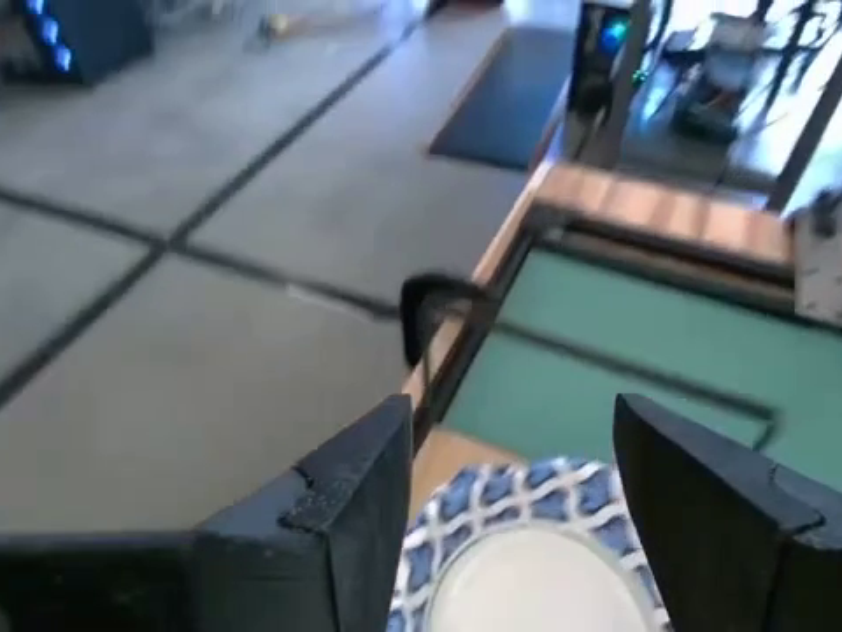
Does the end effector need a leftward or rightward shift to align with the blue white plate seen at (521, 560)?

right

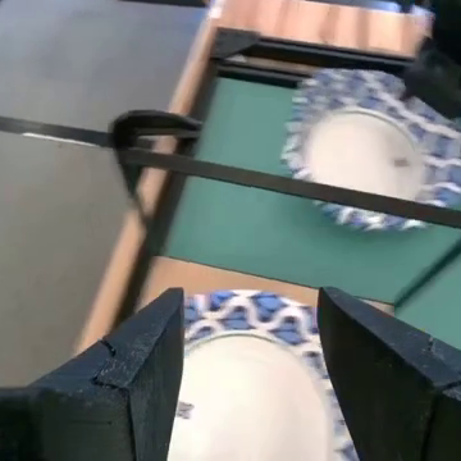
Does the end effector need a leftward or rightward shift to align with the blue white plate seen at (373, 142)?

right

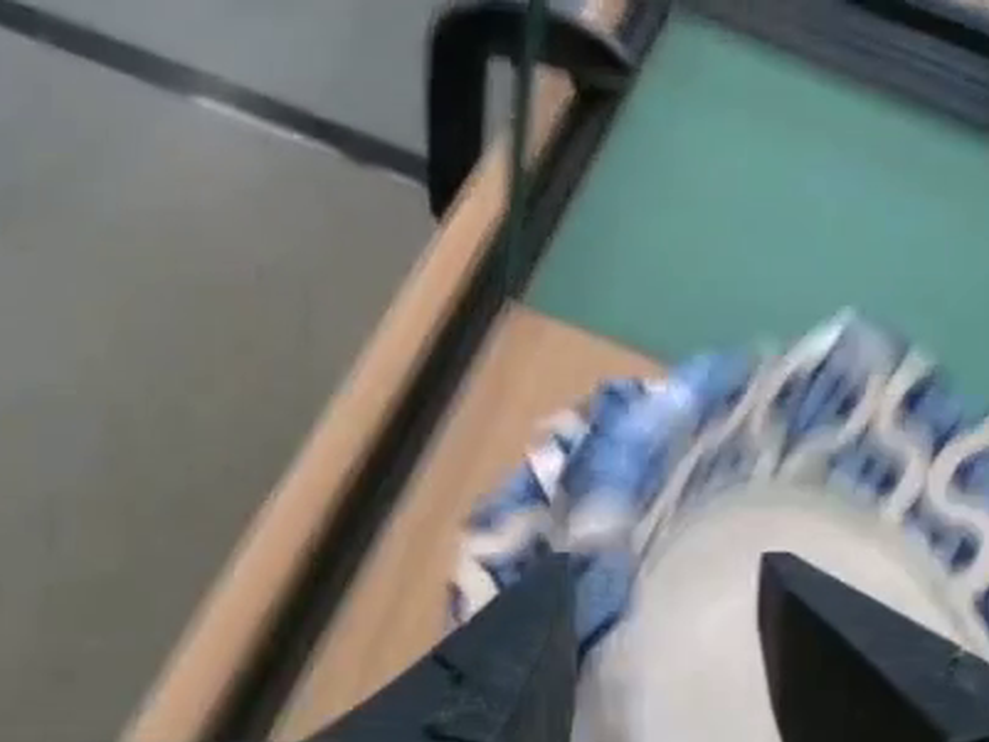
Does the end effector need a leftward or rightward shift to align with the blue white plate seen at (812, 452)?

right

